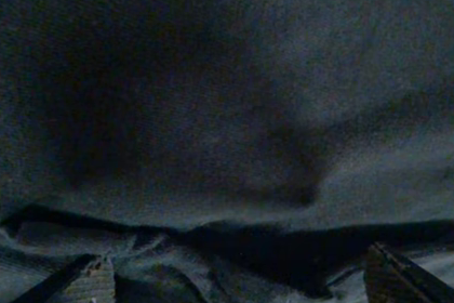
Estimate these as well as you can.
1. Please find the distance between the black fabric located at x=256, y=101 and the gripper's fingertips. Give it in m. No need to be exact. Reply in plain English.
The separation between the fingertips and the black fabric located at x=256, y=101 measures 0.04 m.
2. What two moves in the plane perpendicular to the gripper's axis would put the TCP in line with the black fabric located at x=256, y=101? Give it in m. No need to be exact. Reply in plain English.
To center the black fabric located at x=256, y=101 on the tool axis, the gripper moves 0.01 m to the right and 0.04 m up.
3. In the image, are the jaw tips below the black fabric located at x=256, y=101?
Yes.
